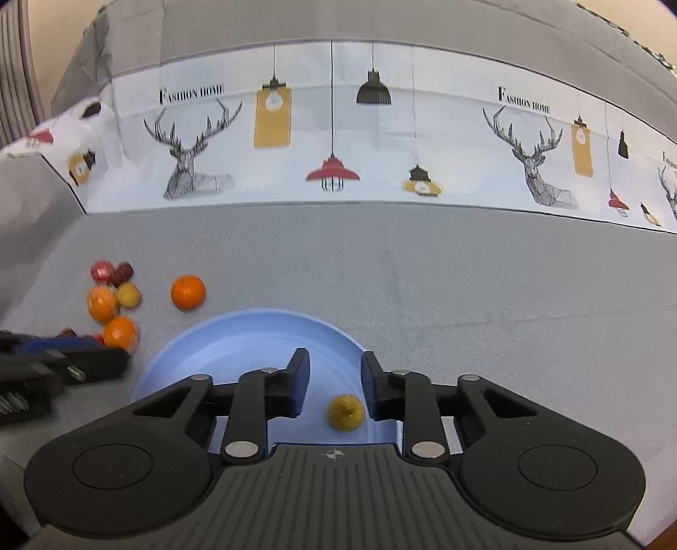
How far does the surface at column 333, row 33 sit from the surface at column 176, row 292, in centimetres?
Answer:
47.4 cm
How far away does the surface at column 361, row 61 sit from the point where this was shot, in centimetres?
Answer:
43.2 cm
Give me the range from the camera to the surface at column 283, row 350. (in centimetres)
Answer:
25.9 cm
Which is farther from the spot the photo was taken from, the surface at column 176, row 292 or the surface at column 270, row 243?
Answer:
the surface at column 270, row 243
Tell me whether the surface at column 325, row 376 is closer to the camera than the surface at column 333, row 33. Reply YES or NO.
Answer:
YES
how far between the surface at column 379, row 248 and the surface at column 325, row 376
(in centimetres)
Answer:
17.6 cm
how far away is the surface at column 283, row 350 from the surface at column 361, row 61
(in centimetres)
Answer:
46.8 cm
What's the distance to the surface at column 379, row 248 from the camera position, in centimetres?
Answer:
36.4 cm
